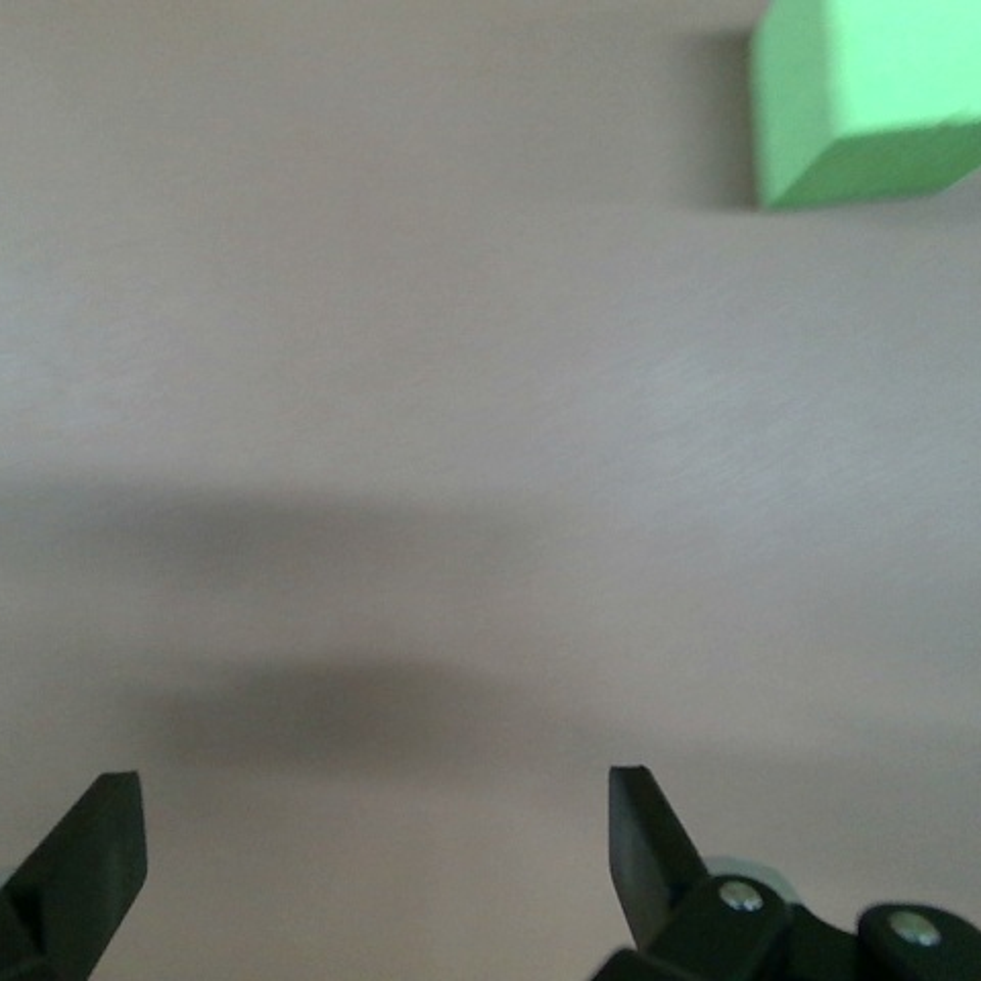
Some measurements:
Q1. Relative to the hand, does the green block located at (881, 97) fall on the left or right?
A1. Right

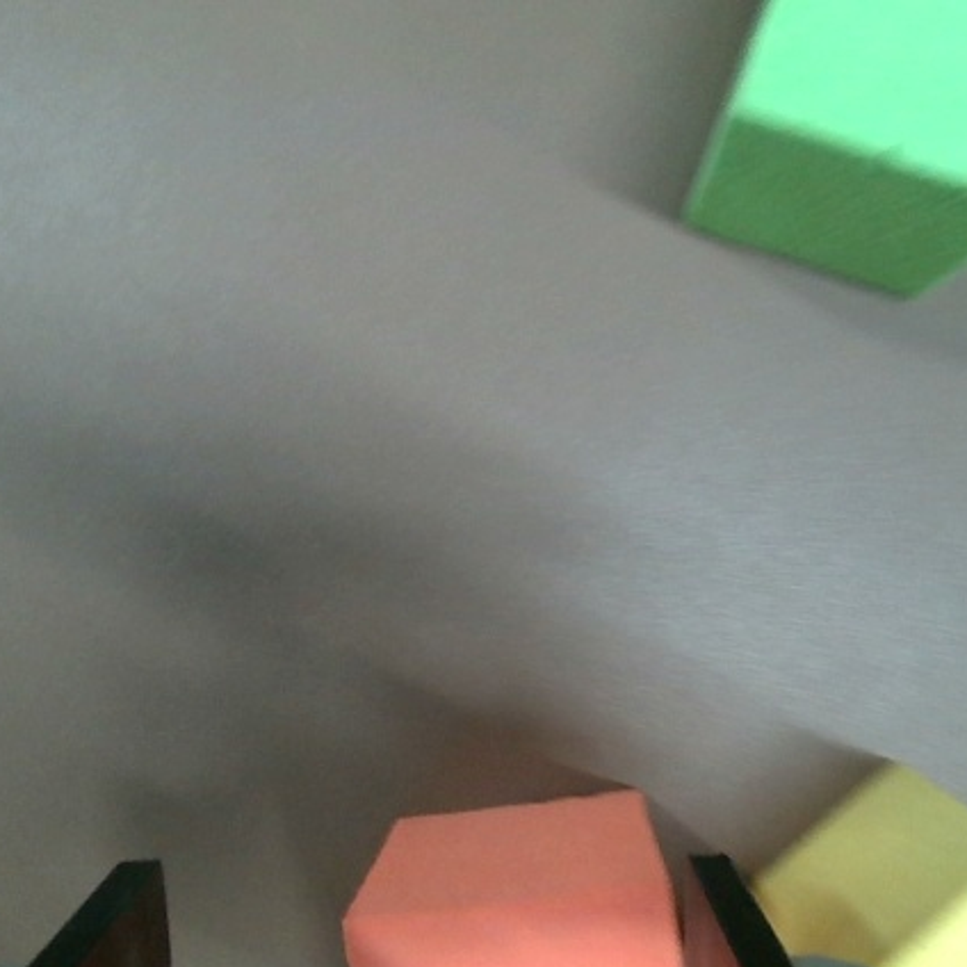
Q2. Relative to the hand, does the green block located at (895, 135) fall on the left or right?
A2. Right

